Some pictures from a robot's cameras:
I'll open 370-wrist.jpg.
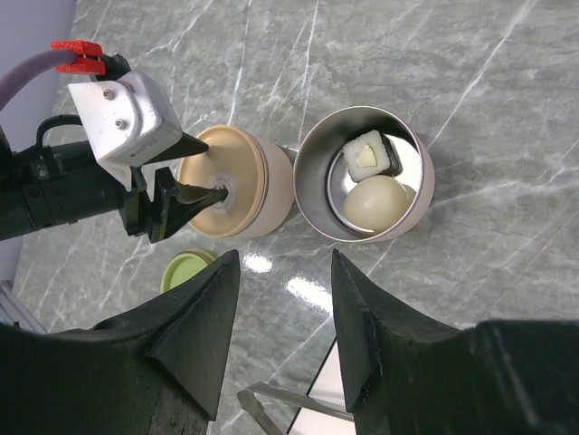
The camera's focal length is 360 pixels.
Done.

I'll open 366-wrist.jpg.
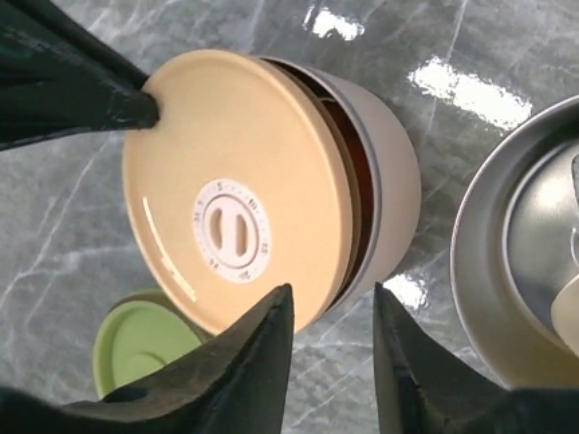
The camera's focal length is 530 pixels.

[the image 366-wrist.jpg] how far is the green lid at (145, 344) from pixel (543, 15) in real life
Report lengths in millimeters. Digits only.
288
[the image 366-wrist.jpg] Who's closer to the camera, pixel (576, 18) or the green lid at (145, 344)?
pixel (576, 18)
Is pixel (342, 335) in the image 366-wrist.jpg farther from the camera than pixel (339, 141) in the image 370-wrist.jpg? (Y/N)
N
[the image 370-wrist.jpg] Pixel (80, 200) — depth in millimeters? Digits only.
254
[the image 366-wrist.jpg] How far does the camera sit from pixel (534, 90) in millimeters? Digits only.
217
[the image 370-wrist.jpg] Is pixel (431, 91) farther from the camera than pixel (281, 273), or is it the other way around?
pixel (281, 273)
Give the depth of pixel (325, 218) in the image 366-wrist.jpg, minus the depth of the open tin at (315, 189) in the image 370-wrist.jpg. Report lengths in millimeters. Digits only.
-171
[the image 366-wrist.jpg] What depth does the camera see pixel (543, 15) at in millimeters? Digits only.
213
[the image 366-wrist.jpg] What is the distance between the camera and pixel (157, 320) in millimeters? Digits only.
332
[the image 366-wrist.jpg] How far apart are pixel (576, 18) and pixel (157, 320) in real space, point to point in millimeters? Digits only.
277
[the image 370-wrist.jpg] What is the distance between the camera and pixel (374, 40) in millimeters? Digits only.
362
